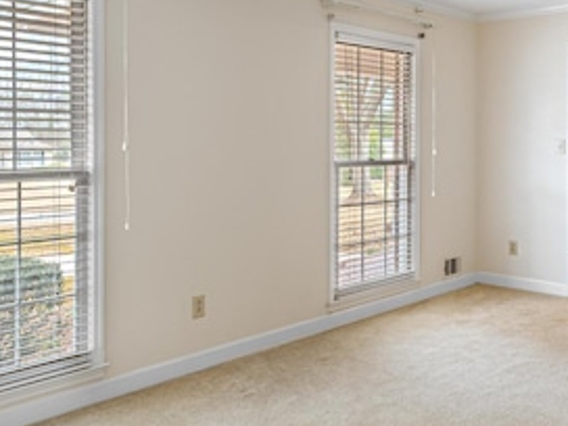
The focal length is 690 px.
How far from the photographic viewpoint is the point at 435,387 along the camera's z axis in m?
3.56

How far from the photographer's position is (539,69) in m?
5.24

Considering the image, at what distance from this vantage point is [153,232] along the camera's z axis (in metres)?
3.69

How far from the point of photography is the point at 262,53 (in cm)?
409

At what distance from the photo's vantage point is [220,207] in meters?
3.98

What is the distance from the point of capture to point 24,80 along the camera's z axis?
3172mm

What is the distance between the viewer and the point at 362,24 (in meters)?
4.67

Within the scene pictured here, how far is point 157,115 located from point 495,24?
3.24 metres

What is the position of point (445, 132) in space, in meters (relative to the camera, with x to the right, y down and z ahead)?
(1.31, -0.65, 5.43)

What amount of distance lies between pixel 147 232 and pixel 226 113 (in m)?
0.80

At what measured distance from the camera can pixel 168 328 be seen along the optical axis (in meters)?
3.81

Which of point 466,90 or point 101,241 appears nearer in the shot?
point 101,241

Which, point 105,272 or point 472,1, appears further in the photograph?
point 472,1

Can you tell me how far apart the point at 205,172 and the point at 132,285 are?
27.7 inches

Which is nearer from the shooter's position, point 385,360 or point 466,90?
point 385,360

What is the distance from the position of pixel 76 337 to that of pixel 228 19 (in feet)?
6.01

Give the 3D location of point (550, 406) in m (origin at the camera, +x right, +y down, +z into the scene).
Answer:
(1.27, 0.91, 3.25)

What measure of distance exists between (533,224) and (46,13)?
394 cm

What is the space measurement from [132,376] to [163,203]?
0.87 m

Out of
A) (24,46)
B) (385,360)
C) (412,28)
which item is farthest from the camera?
(412,28)

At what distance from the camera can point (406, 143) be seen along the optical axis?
5.16 m

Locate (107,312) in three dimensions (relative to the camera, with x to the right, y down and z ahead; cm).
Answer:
(-83, 46, 356)

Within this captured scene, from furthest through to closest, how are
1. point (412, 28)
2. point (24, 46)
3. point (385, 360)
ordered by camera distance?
point (412, 28) > point (385, 360) > point (24, 46)
